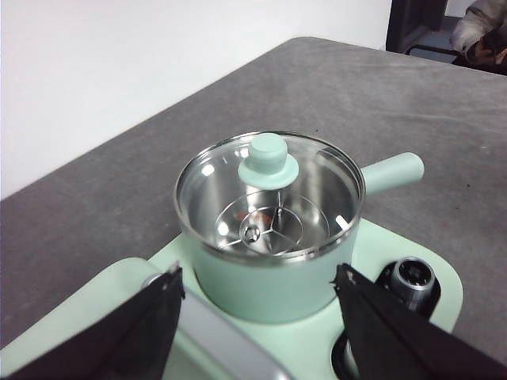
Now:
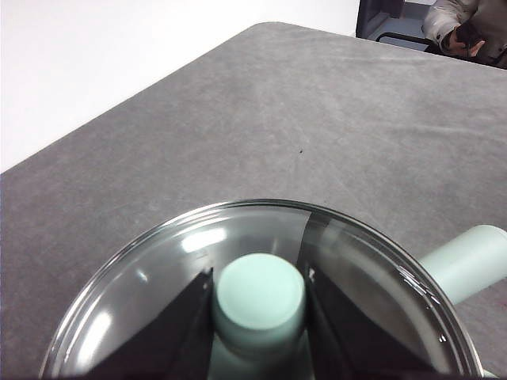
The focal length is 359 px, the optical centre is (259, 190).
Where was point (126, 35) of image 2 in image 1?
[194, 47]
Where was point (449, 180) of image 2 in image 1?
[425, 151]
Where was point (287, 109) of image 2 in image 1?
[309, 102]
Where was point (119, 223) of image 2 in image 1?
hidden
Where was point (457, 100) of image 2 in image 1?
[446, 96]
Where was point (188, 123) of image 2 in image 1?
[236, 110]
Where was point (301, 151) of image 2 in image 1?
[316, 130]
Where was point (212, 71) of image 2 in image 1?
[255, 74]
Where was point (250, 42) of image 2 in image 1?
[286, 52]
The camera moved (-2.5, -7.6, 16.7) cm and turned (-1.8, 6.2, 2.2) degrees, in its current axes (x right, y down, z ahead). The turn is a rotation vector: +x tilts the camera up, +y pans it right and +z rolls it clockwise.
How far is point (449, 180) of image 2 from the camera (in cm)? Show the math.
Match in image 1: (425, 151)
Lens distortion: small
Without the rotation = (425, 151) rotated by (1.8, -6.2, -2.2) degrees = (379, 136)
Disparity in x = 379 − 449 = -70 px
Pixels from centre = 379 − 259 = 120 px
Depth = (focal length × move right − pixels from centre × move ahead) / disparity = (359 × (-2.5) − 120 × 16.7) / (-70) = (-897.5 − 2004) / (-70) = -2901.5 / (-70) = 41.5 cm
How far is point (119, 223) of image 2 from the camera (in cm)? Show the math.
Match in image 1: hidden, so can't triangulate
Depth by eye ≈ 37.3 cm
